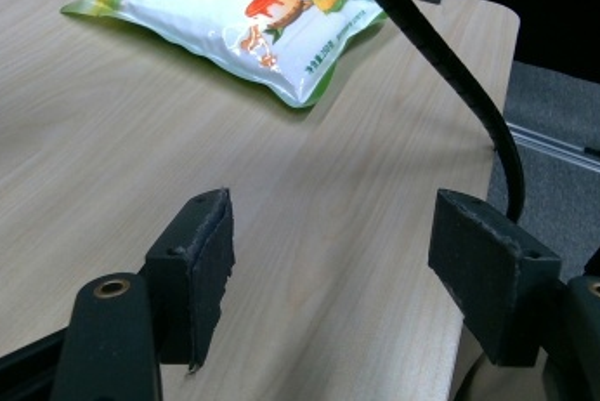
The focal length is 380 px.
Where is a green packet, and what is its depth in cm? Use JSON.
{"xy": [273, 32], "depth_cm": 24.7}
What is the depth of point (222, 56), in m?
0.245
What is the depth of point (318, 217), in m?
0.190
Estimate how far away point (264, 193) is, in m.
0.197
